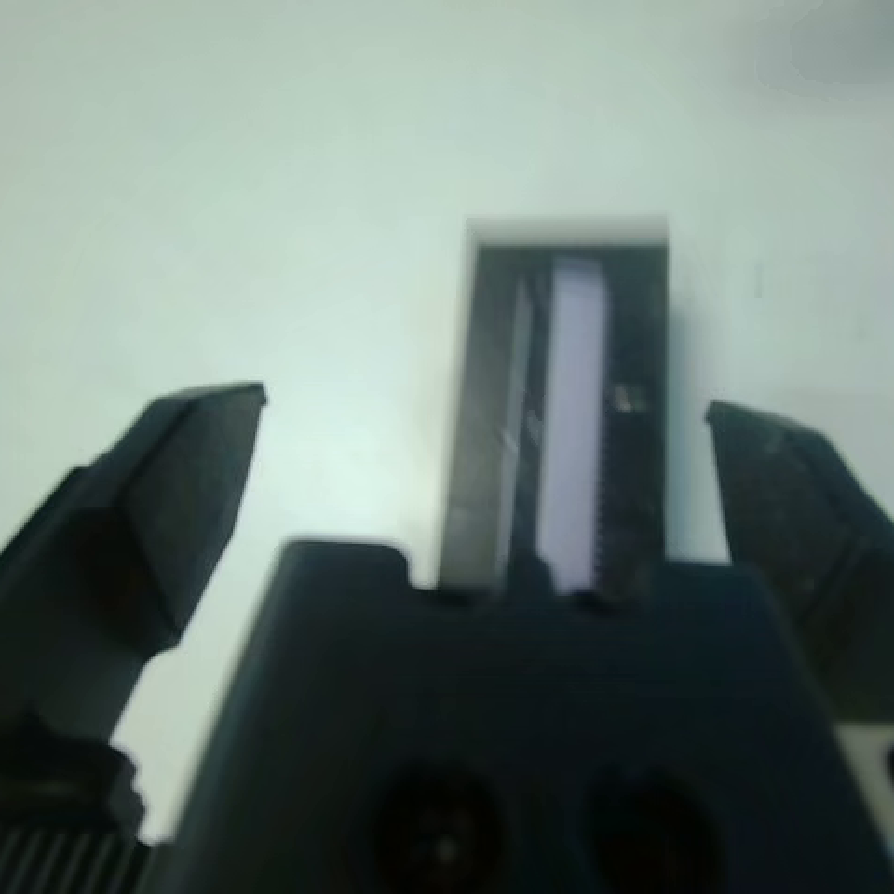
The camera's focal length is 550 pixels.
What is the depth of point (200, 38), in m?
0.240
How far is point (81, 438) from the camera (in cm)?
19.8
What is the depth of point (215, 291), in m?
0.205
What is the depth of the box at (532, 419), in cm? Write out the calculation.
True span: about 5.4 cm
Endpoints: (459, 418), (664, 421)
Apparent span = sqrt((664 - 459)^2 + (421 - 418)^2) = 205 px
Depth = focal length * true span / apparent span = 550 * 5.4 / 205 = 14.5 cm
